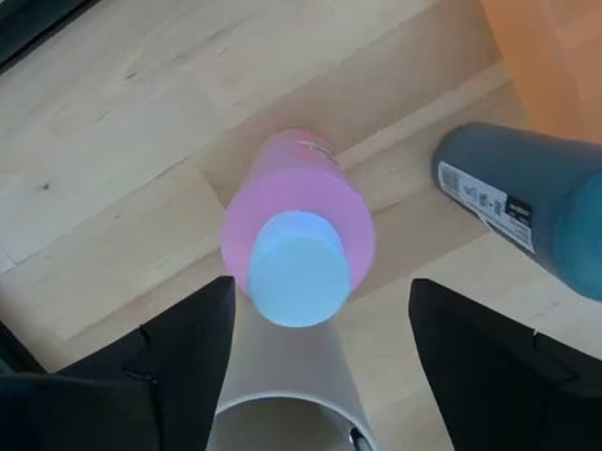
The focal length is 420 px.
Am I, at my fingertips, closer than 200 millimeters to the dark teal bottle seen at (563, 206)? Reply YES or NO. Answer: YES
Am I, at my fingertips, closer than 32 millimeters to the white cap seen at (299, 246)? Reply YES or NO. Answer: YES
